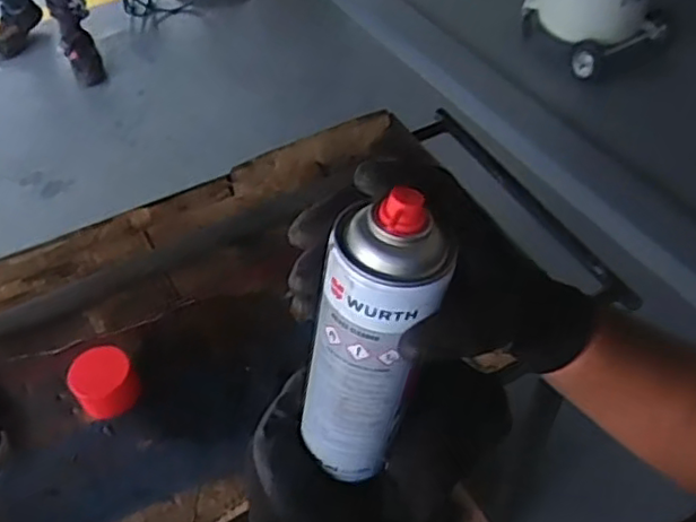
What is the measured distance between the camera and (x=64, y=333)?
88.6 cm

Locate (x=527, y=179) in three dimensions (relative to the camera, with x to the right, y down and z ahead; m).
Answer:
(0.609, -0.279, 2.385)

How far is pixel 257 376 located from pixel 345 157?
38.8 cm

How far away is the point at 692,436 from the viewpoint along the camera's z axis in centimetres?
44.3

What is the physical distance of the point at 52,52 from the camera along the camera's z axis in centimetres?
265.8

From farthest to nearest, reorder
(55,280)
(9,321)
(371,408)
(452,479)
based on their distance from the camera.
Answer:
(55,280) > (9,321) > (452,479) > (371,408)

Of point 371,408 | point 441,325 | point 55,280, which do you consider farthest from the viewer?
point 55,280

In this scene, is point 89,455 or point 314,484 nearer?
point 314,484

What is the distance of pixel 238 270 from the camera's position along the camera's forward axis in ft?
3.067

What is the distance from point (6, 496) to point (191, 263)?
335 mm

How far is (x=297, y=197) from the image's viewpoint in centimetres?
101.2

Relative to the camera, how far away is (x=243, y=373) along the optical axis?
848 millimetres

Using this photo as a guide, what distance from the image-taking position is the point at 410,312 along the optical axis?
35.0 cm

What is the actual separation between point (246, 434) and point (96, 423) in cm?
16.8

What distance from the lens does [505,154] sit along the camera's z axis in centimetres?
245.1

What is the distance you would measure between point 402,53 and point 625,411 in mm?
2439

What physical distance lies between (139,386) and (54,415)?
0.092m

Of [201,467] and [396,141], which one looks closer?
[201,467]

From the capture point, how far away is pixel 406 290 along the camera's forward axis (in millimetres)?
340

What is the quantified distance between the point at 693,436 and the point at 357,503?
0.722ft

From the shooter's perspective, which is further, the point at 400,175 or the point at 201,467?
the point at 400,175

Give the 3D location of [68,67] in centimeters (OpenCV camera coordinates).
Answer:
(-98.3, -68.4, 258.7)

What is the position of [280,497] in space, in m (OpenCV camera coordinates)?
(-0.041, 0.146, 0.443)
